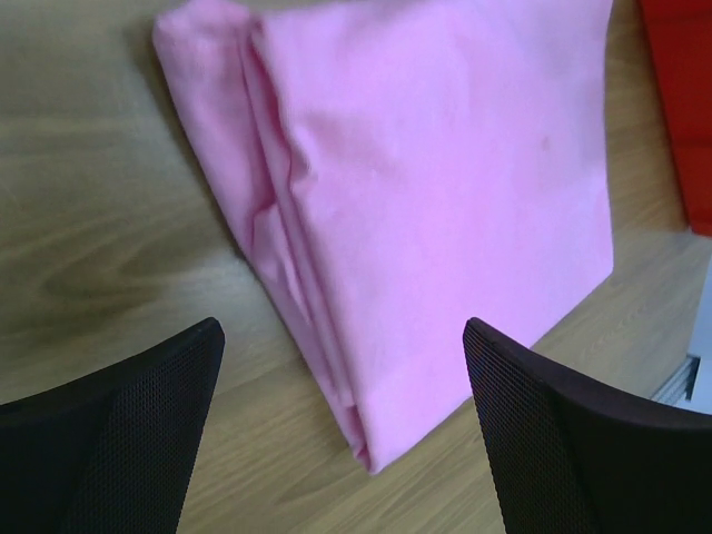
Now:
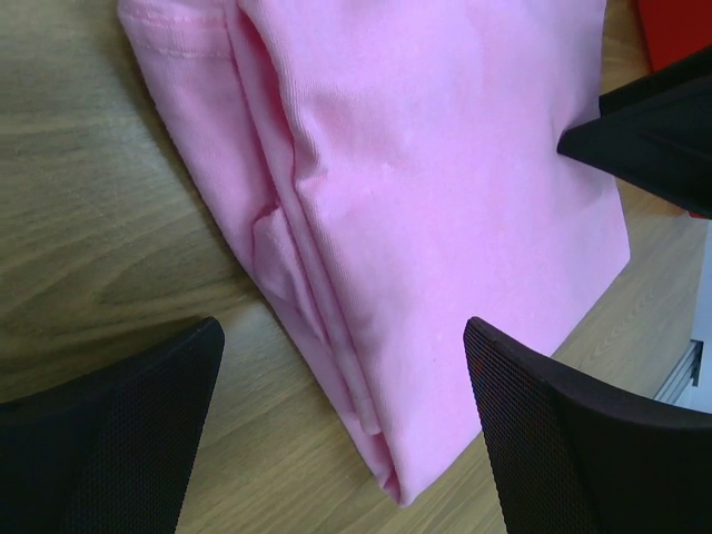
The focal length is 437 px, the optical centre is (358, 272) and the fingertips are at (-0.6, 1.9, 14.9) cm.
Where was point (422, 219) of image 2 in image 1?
[404, 222]
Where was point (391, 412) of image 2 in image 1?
[364, 389]
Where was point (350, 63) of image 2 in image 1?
[341, 88]
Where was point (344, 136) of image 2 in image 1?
[334, 147]
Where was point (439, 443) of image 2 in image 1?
[409, 421]
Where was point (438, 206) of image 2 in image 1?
[421, 211]
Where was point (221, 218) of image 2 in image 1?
[227, 210]
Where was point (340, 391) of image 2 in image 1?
[322, 367]
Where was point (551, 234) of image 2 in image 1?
[534, 241]
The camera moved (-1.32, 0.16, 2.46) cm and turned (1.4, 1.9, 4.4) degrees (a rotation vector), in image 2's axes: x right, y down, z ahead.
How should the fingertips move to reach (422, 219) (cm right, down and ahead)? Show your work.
In image 1: (404, 222)
Lens distortion: small
Without the rotation = (404, 222) rotated by (-1.4, -1.9, -4.4) degrees = (386, 230)
Parallax in x = 386 − 422 = -36 px
Pixels from centre = 386 − 358 = 28 px
Depth = (focal length × move right − pixels from centre × move ahead) ÷ parallax = (437 × (-1.32) − 28 × 2.46) ÷ (-36) = (-576.84 − 68.88) ÷ (-36) = -645.72 ÷ (-36) = 17.9 cm
Right of the camera = (x − centre x) × depth ÷ focal length = (422 − 358) × 17.9 ÷ 437 = 2.6 cm
Down from the camera = (y − centre y) × depth ÷ focal length = (219 − 272) × 17.9 ÷ 437 = -2.2 cm
From the fingertips = (right, down, depth) − fingertips = (2.6, -2.2, 17.9) − (-0.6, 1.9, 14.9) = (3.2, -4.1, 3.0) cm
If I closed now, would that point be between the fingertips? no
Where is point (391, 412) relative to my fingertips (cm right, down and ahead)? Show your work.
In image 1: (364, 389)
Lens distortion: small
Without the rotation = (364, 389) rotated by (-1.4, -1.9, -4.4) degrees = (359, 400)
Parallax in x = 359 − 391 = -32 px
Pixels from centre = 359 − 358 = 1 px
Depth = (focal length × move right − pixels from centre × move ahead) ÷ parallax = (437 × (-1.32) − 1 × 2.46) ÷ (-32) = (-576.84 − 2.46) ÷ (-32) = -579.3 ÷ (-32) = 18.1 cm
Right of the camera = (x − centre x) × depth ÷ focal length = (391 − 358) × 18.1 ÷ 437 = 1.4 cm
Down from the camera = (y − centre y) × depth ÷ focal length = (412 − 272) × 18.1 ÷ 437 = 5.8 cm
From the fingertips = (right, down, depth) − fingertips = (1.4, 5.8, 18.1) − (-0.6, 1.9, 14.9) = (2.0, 3.9, 3.2) cm
If I closed now, would that point be between the fingertips? no
